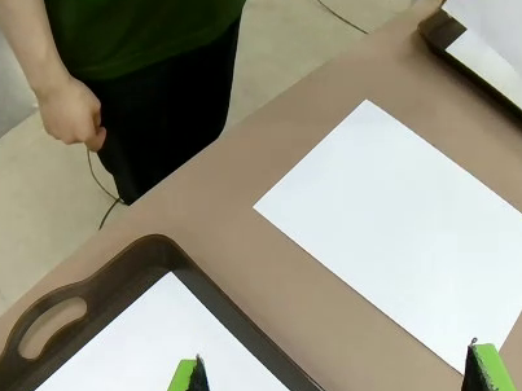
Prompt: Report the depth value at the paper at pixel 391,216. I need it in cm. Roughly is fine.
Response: 50

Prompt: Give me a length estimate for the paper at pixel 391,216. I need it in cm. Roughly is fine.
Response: 30

